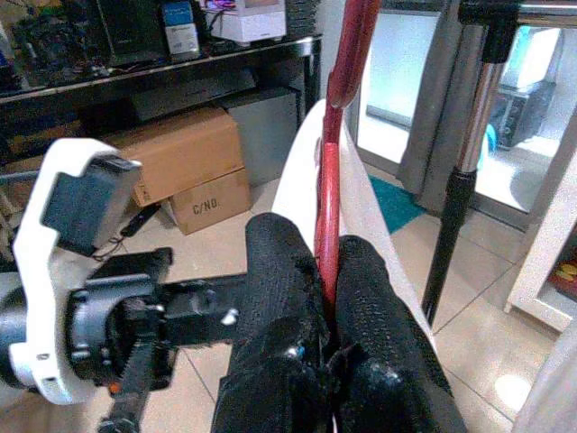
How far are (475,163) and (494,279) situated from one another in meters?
0.824

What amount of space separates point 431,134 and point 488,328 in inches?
24.07

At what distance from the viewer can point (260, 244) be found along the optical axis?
0.310 feet

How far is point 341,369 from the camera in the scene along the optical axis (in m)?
0.062

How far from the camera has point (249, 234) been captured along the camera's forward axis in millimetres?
110

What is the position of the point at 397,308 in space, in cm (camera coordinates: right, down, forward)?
(2.0, 1.8, 6.7)

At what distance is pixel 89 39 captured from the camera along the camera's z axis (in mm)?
1074

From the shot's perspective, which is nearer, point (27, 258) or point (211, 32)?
point (27, 258)

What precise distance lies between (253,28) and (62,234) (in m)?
1.198

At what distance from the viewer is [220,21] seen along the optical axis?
1233 mm

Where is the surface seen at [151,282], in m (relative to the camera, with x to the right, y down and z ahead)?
(-0.062, 0.031, 0.160)

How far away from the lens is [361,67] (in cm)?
8.4

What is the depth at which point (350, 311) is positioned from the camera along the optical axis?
65 millimetres

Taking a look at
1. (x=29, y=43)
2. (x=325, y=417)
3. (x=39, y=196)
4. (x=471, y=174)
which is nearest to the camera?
(x=325, y=417)

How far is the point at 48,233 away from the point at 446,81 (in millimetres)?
1191

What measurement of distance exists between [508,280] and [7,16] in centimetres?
166.2

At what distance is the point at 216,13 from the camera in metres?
1.217

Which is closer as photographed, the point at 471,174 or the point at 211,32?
the point at 471,174

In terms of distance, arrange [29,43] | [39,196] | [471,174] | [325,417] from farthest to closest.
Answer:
[29,43]
[471,174]
[39,196]
[325,417]

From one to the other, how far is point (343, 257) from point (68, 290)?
0.130 meters

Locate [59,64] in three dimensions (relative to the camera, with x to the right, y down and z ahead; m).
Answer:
(-0.686, -0.438, 1.067)

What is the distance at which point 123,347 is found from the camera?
15.7cm

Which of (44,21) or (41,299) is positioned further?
(44,21)
